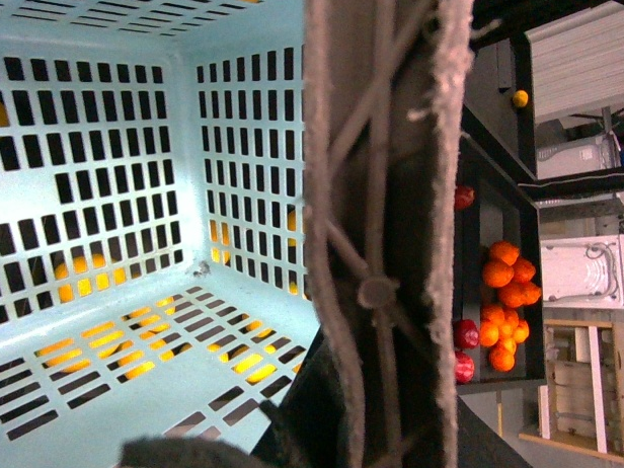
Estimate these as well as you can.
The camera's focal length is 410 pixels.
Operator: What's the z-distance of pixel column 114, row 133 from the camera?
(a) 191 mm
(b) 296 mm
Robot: (b) 296 mm
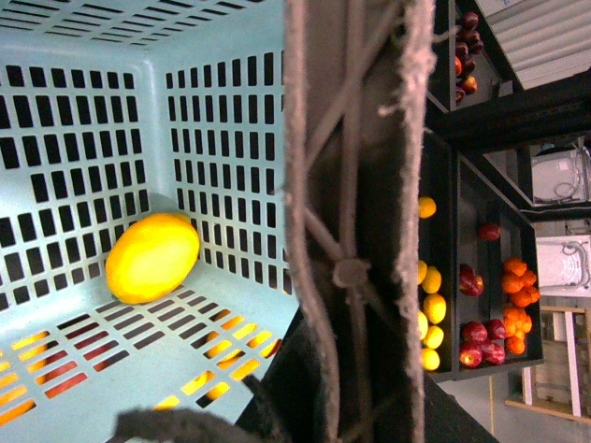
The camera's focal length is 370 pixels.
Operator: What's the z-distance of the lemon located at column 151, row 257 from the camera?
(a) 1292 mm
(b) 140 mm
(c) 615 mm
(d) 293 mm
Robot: (d) 293 mm
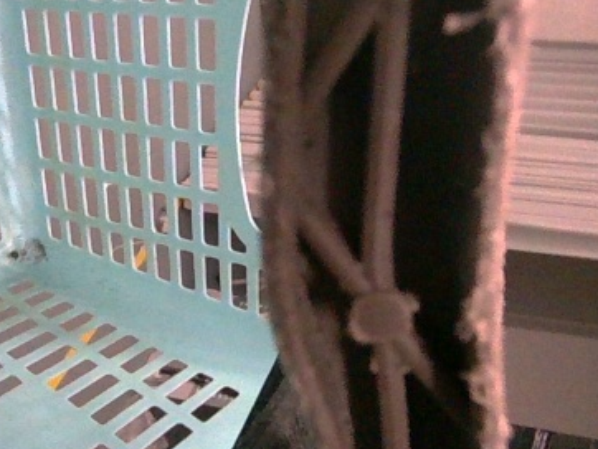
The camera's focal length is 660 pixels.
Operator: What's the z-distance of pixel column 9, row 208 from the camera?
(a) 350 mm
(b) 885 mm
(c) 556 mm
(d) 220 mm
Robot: (a) 350 mm
